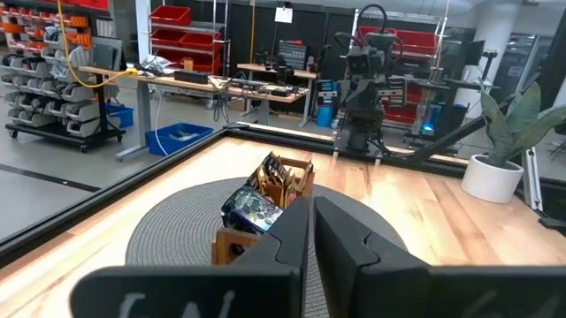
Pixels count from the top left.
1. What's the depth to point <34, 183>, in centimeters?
205.6 cm
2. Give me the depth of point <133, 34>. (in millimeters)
4914 mm
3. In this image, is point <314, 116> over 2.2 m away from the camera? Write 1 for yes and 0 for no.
1
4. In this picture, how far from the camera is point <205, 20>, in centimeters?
474.5 cm
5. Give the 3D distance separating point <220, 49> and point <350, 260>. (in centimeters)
515.5 cm
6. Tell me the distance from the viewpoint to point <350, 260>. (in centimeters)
6.4 cm
